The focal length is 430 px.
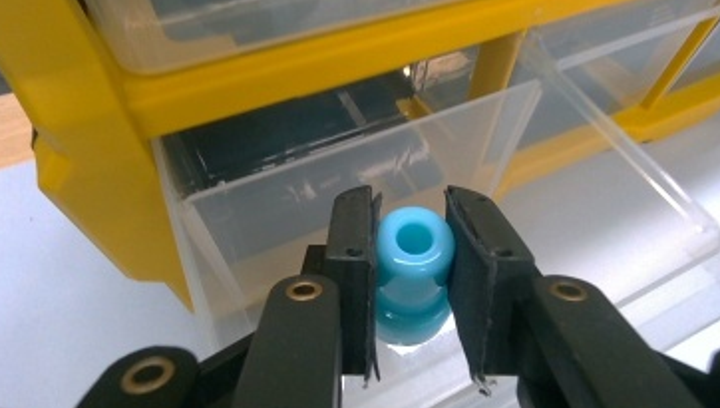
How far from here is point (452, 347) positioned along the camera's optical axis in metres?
0.187

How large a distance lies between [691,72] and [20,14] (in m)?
0.300

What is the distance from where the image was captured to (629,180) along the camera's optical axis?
9.50 inches

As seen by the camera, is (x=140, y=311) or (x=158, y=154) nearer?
(x=158, y=154)

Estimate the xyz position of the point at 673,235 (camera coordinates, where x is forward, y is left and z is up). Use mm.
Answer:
(221, -163, -17)

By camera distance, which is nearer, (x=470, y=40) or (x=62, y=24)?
(x=62, y=24)

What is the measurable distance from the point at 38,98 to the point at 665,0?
197 mm

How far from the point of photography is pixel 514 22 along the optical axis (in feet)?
0.435

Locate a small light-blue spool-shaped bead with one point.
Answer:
[414, 277]

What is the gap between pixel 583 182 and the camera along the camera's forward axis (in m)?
0.239

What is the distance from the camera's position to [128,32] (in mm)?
91

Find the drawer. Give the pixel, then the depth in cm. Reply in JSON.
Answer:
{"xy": [553, 211], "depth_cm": 22.8}

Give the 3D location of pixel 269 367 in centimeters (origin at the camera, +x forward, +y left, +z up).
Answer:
(5.7, 1.2, -2.1)

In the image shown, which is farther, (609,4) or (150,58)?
(609,4)

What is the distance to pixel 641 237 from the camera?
220 millimetres

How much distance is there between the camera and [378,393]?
176 millimetres

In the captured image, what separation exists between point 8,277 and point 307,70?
189 mm

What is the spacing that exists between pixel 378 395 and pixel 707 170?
0.229m

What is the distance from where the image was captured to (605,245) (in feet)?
0.712
